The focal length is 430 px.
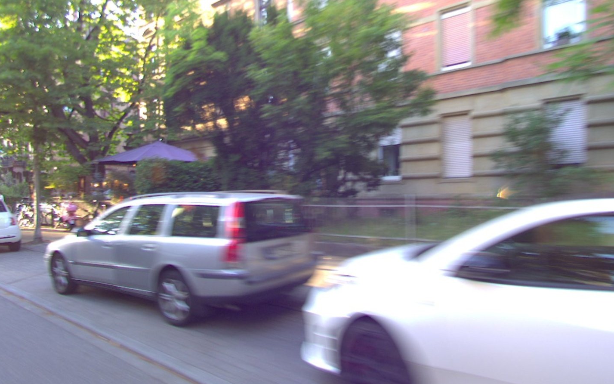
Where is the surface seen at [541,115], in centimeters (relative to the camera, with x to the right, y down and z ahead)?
(693, -220, 1279)

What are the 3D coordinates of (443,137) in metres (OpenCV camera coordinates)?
(4.76, -1.85, 15.04)

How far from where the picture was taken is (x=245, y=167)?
37.8 ft

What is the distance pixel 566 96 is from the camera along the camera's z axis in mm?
12410

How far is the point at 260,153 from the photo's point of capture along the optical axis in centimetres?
1147

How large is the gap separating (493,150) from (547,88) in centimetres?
229

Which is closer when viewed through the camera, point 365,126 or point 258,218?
point 258,218

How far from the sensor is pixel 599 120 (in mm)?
11816

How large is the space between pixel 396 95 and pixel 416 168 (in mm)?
5154

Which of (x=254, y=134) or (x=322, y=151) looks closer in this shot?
(x=322, y=151)

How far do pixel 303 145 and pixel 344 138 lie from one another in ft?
5.61

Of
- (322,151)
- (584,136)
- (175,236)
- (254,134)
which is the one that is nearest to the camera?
(175,236)

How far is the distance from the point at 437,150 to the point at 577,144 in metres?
4.17

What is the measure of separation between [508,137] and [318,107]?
6777 millimetres

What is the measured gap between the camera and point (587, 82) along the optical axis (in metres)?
12.0

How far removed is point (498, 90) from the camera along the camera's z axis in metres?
13.7

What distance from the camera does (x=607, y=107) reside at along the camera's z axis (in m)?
11.7

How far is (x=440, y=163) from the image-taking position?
14998 millimetres

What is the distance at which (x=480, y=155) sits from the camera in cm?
1404

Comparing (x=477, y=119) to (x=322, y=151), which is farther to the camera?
(x=477, y=119)

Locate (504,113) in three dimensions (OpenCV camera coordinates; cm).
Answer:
(617, -240, 1345)

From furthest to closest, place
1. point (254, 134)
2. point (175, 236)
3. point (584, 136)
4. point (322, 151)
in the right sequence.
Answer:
point (584, 136), point (254, 134), point (322, 151), point (175, 236)

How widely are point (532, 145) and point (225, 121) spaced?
27.3 feet
